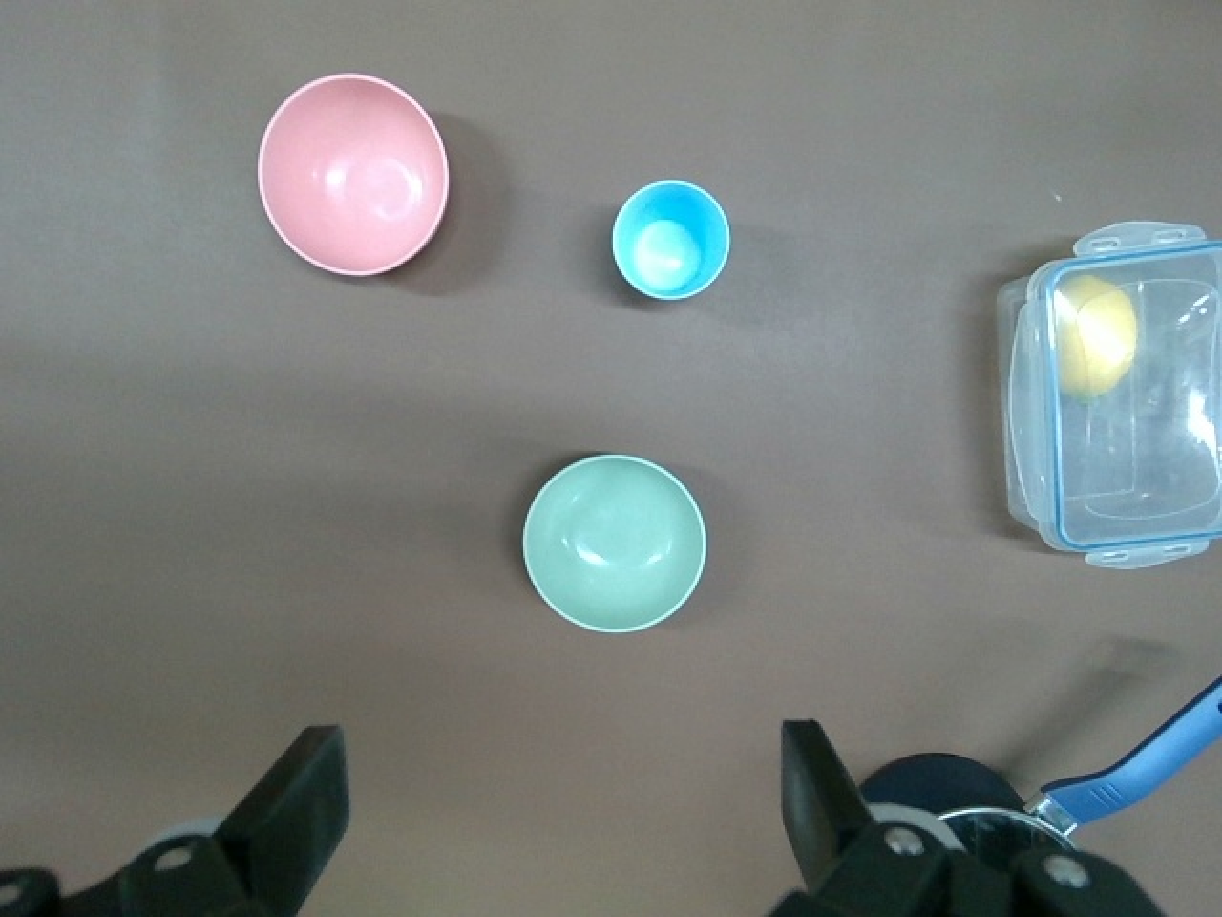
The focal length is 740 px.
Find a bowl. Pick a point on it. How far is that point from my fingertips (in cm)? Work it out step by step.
Where the fingertips would meet: at (566, 730), depth ≈ 16.4 cm
Bowl: at (354, 170), depth ≈ 55.2 cm
Ahead = object depth − fingertip depth = 55.2 − 16.4 = 38.8 cm
Right of the fingertips ≈ -18.5 cm
Down from the fingertips ≈ -27.8 cm
Distance = √(ahead² + right² + down²) = √(38.8² + (-18.5)² + (-27.8)²) = 51.2 cm
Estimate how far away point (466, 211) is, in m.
0.56
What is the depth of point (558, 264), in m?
0.57
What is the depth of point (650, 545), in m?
0.59
